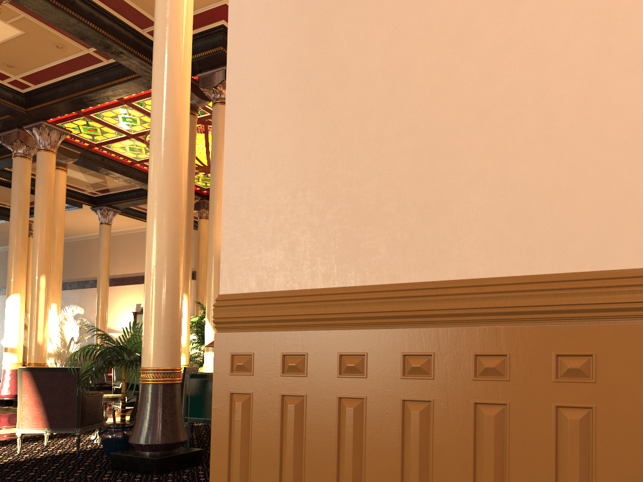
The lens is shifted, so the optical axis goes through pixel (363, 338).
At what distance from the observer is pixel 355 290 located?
2.51 metres

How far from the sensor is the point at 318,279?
8.58ft

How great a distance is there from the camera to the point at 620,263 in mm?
2033

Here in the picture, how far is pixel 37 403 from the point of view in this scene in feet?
18.6

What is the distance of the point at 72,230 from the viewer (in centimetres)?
2260

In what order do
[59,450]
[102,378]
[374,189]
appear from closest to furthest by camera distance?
[374,189], [59,450], [102,378]

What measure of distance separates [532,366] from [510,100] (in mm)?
1099

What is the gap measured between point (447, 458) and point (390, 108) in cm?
158

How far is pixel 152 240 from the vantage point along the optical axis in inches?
197

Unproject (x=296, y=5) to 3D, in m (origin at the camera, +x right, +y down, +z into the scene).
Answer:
(-0.37, -1.67, 2.75)

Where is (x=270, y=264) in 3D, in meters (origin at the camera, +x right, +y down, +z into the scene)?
(-0.48, -0.37, 2.75)

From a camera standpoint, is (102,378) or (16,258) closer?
(16,258)

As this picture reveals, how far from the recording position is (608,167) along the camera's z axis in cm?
207

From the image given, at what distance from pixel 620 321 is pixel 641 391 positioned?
0.27 m

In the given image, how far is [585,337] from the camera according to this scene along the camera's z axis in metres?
2.06

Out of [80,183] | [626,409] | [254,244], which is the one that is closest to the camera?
[626,409]

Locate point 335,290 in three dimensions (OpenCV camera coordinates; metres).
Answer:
(-0.14, -0.23, 2.56)

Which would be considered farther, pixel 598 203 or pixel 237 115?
pixel 237 115

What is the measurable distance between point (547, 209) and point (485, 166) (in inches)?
13.0

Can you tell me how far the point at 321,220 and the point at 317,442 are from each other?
3.47 feet

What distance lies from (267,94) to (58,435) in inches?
238

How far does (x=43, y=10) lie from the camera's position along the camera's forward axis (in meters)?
7.69
